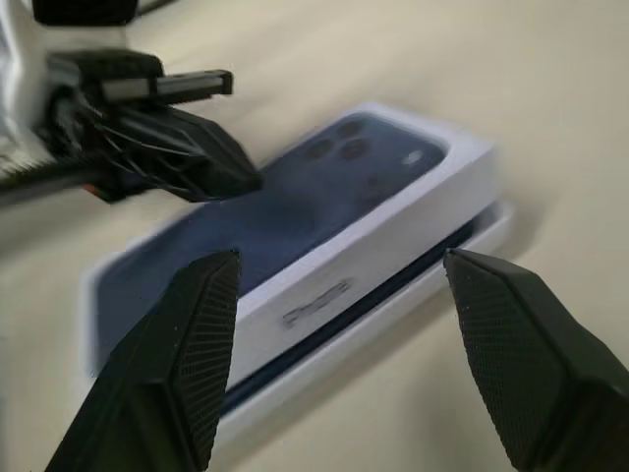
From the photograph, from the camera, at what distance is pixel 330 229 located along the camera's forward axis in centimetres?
14.3

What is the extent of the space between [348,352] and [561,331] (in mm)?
94

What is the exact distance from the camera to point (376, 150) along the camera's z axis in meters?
0.165

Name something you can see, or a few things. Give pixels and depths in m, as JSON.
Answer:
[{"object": "white box", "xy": [413, 302], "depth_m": 0.150}]

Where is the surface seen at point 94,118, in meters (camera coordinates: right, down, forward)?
(-0.085, -0.046, 0.152)

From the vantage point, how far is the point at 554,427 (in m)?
0.061

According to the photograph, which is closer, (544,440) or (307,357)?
(544,440)

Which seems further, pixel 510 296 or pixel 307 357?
pixel 307 357

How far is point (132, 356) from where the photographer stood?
0.201ft

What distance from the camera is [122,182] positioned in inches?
6.65

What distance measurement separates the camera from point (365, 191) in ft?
0.492

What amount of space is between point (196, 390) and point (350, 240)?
0.262 ft

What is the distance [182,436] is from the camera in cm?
6.1

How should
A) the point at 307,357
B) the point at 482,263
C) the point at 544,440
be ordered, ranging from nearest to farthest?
1. the point at 544,440
2. the point at 482,263
3. the point at 307,357

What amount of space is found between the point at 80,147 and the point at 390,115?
0.133 metres

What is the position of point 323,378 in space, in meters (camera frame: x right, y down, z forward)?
(0.005, 0.054, 0.147)

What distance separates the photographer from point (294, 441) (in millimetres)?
138

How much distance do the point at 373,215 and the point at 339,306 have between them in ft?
0.117
